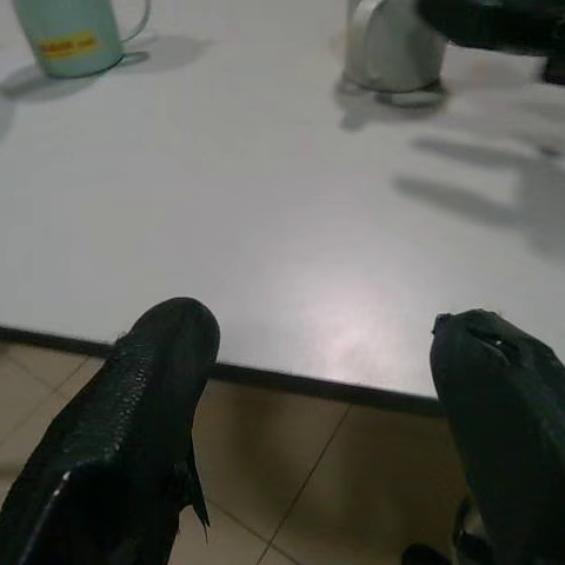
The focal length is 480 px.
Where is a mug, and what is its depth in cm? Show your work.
Position in the image: (393, 52)
Endpoints: (347, 43), (444, 49)
Apparent size = √((444 - 347)² + (49 - 43)²) = 97 px
Real size ≈ 6.8 cm
Depth = focal length · real size / apparent size = 480 · 6.8 / 97 = 33.6 cm
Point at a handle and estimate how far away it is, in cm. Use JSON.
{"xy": [354, 53], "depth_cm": 32.7}
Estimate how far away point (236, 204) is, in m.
0.272
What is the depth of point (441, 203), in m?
0.261
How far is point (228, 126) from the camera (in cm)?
32.3
